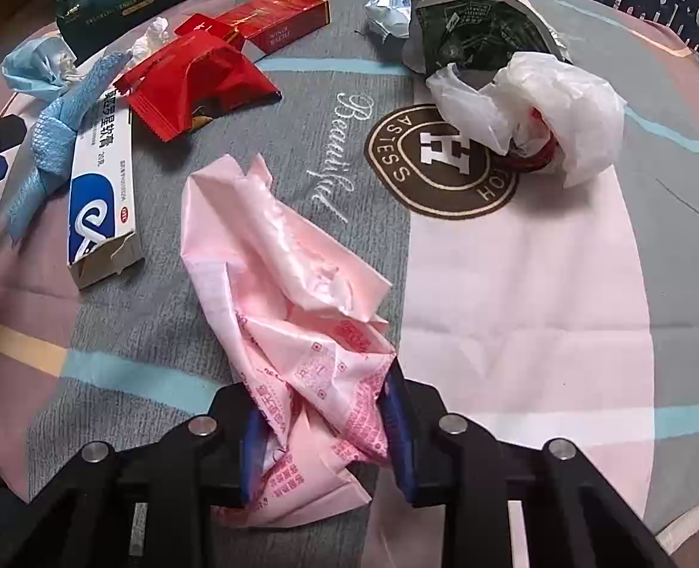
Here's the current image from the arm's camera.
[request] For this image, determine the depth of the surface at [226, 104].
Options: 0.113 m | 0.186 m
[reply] 0.186 m
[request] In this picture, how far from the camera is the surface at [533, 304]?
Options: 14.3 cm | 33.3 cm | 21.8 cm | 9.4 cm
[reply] 14.3 cm
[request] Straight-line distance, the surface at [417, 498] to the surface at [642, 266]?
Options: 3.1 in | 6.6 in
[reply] 6.6 in
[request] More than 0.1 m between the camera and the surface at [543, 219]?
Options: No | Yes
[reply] Yes
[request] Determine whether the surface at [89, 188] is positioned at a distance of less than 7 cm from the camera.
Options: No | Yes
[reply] No
